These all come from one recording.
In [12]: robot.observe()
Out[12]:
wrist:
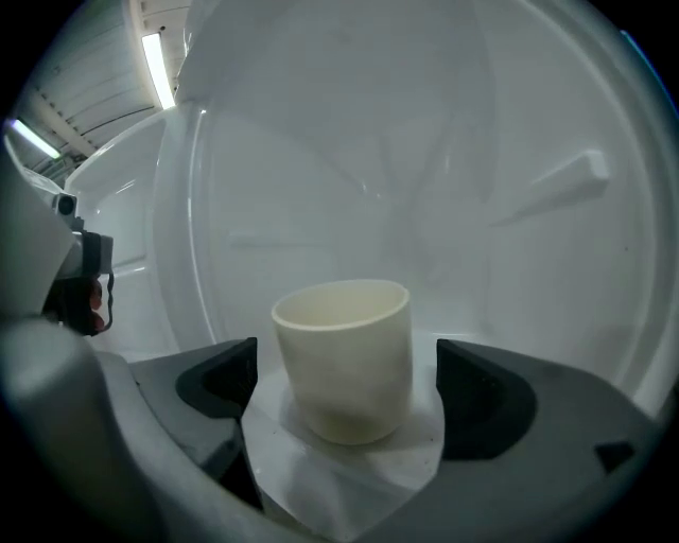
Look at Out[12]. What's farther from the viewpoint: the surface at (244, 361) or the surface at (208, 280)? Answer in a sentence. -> Comparing how far the surface at (244, 361) and the surface at (208, 280) are from the camera, the farther is the surface at (208, 280).
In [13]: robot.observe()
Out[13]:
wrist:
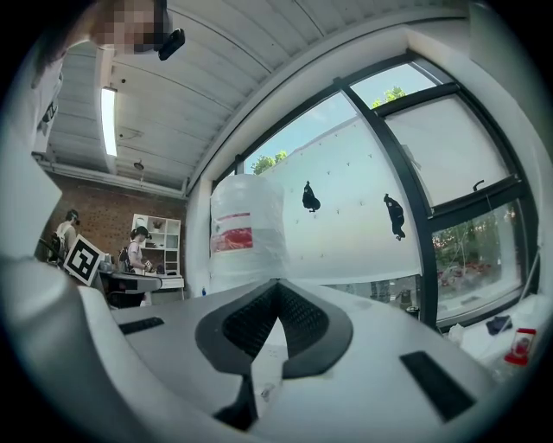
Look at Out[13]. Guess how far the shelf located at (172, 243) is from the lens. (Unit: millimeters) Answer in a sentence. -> From the look of it, the shelf located at (172, 243) is 2589 millimetres from the camera.
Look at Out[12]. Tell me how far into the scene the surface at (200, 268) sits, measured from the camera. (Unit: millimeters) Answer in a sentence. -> Measured from the camera, the surface at (200, 268) is 132 millimetres away.
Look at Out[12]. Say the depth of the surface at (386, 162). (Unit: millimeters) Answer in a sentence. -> Looking through the camera, the surface at (386, 162) is about 188 millimetres away.
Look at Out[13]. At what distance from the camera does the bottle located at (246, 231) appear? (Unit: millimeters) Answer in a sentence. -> The distance from the camera to the bottle located at (246, 231) is 357 millimetres.
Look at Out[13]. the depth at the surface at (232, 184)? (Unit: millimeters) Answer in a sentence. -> From the lens, the surface at (232, 184) is about 405 millimetres away.
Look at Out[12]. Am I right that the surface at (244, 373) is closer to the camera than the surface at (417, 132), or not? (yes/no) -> yes
